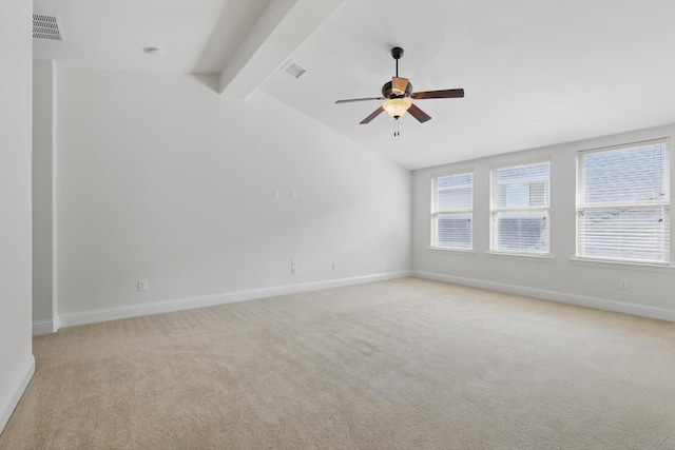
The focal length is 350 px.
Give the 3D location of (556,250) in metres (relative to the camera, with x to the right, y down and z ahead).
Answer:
(3.08, 0.36, 5.00)

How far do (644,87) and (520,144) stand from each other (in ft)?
5.81

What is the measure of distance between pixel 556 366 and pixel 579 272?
2526 mm

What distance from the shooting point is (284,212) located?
546 cm

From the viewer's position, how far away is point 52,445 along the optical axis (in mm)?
1801

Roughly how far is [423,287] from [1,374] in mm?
5225

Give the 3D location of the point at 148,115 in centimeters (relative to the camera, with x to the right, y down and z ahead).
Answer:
(-232, -134, 434)

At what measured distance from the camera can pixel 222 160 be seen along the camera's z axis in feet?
16.0

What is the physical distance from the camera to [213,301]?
15.7ft

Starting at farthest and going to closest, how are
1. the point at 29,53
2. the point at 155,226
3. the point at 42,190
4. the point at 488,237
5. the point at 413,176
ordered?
1. the point at 413,176
2. the point at 488,237
3. the point at 155,226
4. the point at 42,190
5. the point at 29,53

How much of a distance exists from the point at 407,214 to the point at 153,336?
508cm

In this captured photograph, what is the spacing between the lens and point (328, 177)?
19.6 ft

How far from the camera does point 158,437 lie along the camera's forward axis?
1.86 m

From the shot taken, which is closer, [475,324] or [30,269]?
[30,269]

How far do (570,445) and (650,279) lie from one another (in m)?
3.43

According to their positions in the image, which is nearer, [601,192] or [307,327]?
[307,327]

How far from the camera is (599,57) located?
126 inches

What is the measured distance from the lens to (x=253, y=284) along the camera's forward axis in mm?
5152

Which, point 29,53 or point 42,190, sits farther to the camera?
point 42,190

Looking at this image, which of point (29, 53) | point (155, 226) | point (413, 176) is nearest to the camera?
point (29, 53)

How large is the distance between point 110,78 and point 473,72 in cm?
408

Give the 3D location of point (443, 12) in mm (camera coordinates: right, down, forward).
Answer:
(902, -1813, 3016)

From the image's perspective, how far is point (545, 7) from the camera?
9.11ft
